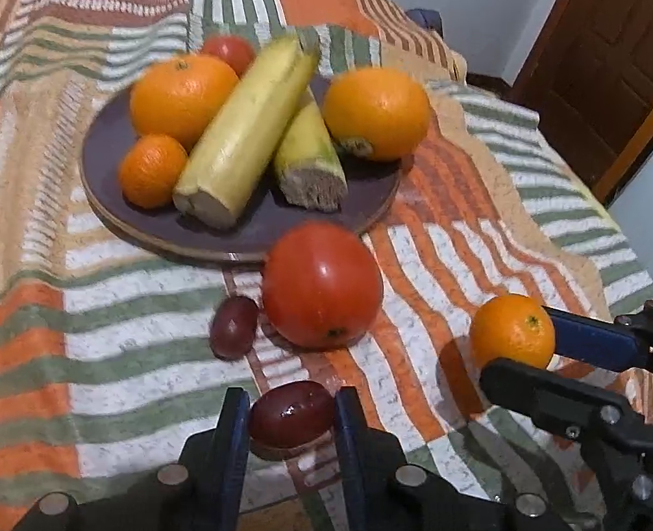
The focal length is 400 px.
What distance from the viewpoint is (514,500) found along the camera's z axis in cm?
6.6

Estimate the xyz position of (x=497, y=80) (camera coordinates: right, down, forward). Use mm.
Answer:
(999, -1080, 1983)

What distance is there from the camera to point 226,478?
7.7cm

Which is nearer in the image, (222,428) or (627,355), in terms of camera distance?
(222,428)

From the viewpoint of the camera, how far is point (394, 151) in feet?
0.72

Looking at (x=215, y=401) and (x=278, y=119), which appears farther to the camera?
(x=278, y=119)

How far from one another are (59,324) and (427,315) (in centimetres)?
16.3

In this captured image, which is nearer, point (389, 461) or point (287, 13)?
point (389, 461)

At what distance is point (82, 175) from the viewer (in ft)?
0.59

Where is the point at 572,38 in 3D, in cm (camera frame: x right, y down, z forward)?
(125.6, -116.4, 148.3)

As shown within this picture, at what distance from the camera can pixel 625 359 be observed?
12.2 cm

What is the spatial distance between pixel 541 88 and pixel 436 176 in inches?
81.37

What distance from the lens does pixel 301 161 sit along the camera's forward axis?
19.5 centimetres

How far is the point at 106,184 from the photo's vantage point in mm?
182

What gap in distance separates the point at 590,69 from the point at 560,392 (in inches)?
82.64

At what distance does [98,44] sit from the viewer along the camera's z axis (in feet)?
0.90

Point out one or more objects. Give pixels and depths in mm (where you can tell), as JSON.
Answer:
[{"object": "dark red grape", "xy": [291, 413], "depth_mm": 119}, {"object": "dark plate", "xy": [163, 226], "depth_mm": 181}, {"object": "brown door", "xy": [637, 10]}, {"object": "big tomato", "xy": [321, 284], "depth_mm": 140}]

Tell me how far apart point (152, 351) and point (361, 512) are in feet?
0.35
